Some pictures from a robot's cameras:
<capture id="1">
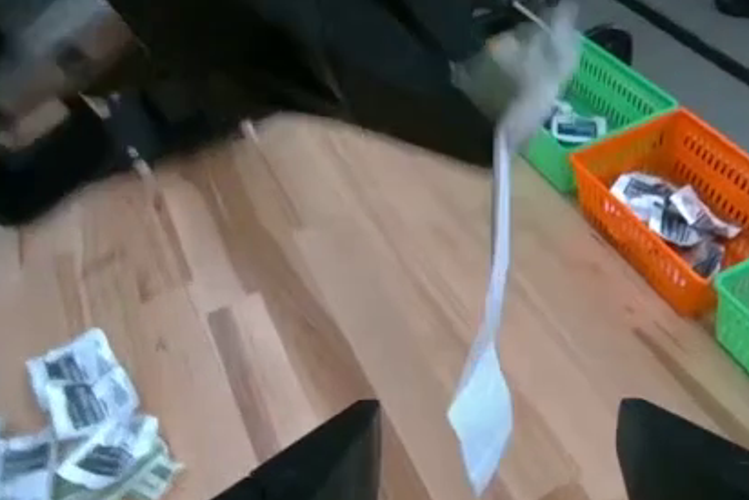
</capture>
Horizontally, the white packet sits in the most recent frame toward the left.
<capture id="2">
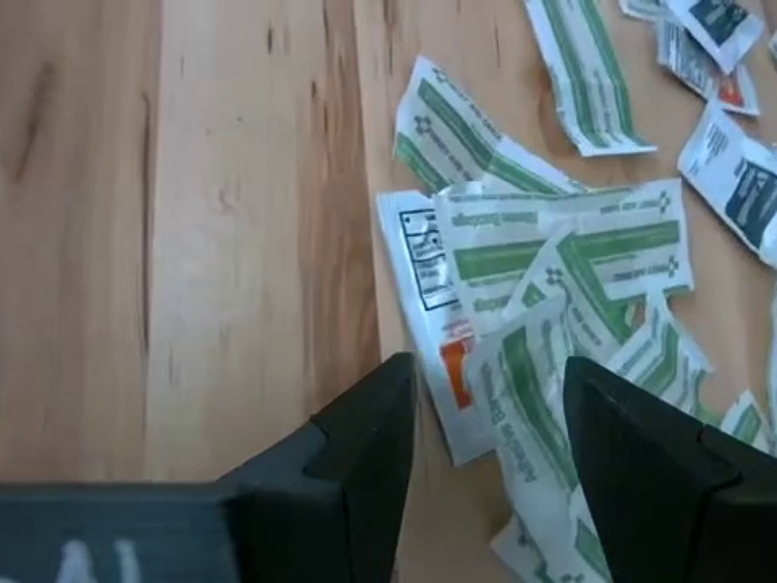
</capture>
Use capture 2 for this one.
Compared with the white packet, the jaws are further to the left in the image.
